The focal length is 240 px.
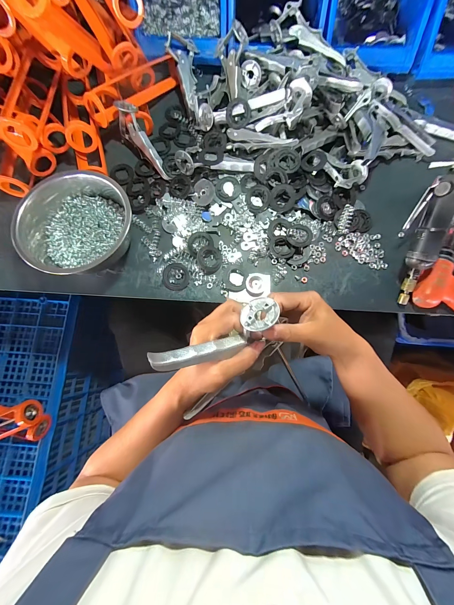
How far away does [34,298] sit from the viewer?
0.625 metres

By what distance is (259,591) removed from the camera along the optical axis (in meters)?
0.155

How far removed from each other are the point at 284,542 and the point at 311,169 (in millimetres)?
535

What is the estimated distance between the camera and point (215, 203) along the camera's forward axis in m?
0.472

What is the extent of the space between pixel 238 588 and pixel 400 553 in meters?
0.111

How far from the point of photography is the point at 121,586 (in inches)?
6.26

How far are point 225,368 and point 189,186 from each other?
1.184 feet

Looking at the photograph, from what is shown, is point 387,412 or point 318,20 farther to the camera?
point 318,20

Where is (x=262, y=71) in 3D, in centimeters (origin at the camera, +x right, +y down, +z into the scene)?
(7.3, -47.5, 49.3)

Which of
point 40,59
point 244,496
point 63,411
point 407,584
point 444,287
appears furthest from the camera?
point 63,411

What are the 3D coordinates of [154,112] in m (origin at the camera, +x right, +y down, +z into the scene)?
(-0.160, -0.421, 0.530)

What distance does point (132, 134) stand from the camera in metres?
0.474

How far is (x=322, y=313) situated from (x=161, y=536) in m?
0.252

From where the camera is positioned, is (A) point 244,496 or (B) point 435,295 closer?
(A) point 244,496

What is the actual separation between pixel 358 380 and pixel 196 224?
14.60 inches

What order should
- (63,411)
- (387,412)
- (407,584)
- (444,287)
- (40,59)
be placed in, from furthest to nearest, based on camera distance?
(63,411)
(40,59)
(444,287)
(387,412)
(407,584)

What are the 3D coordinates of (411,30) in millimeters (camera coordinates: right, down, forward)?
(395, -582, 513)

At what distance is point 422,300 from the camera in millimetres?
404

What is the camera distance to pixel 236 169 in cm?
46.6

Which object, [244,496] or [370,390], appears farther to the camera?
[370,390]

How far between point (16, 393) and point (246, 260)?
642 millimetres

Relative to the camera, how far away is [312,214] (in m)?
0.467

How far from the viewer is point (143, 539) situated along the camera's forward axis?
179mm
